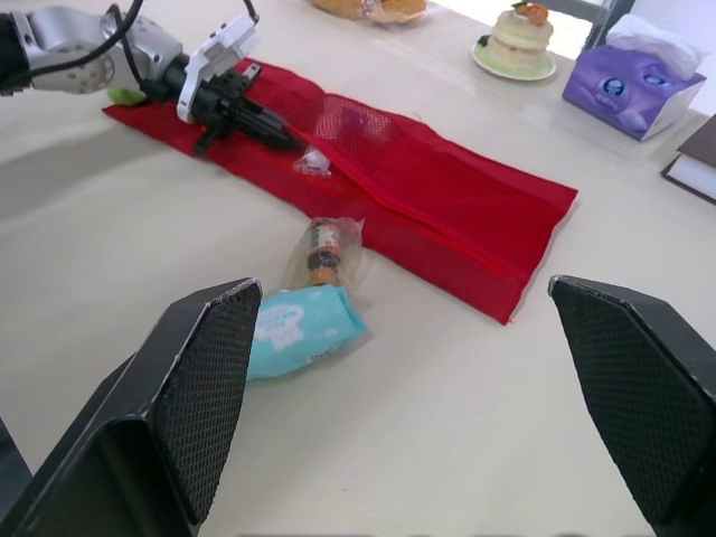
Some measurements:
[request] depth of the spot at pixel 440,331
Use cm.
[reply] Approximately 32 cm.
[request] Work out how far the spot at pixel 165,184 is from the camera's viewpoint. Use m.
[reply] Approximately 0.41 m.
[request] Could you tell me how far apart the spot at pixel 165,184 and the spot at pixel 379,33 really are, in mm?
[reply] Approximately 420 mm.
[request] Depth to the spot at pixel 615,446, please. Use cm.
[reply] Approximately 8 cm.
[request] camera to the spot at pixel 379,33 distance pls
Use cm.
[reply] Approximately 65 cm.
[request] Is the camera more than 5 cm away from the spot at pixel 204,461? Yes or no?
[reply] Yes.
